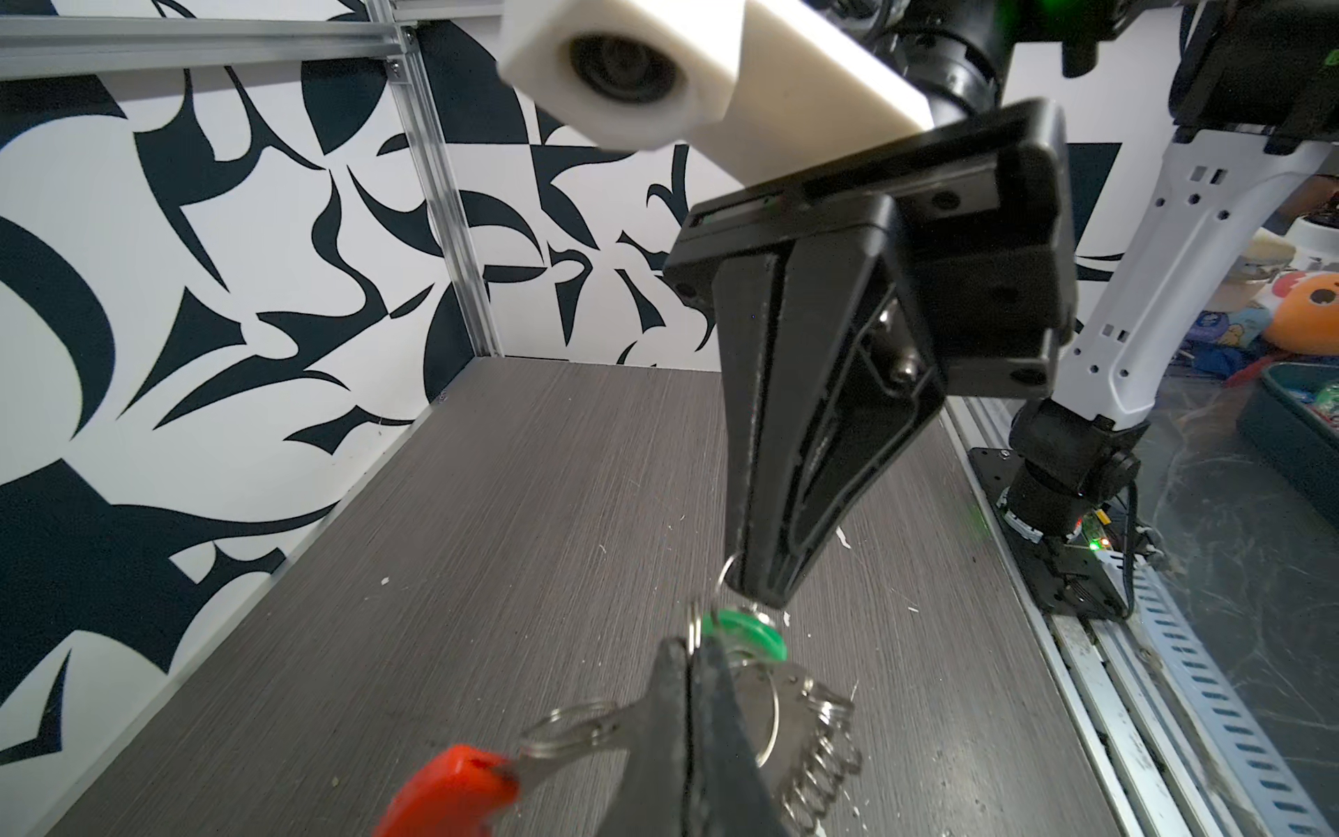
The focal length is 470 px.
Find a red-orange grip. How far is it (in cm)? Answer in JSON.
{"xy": [453, 794], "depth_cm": 10.2}
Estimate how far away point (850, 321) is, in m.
0.102
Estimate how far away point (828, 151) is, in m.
0.115
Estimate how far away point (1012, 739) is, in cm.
34.4
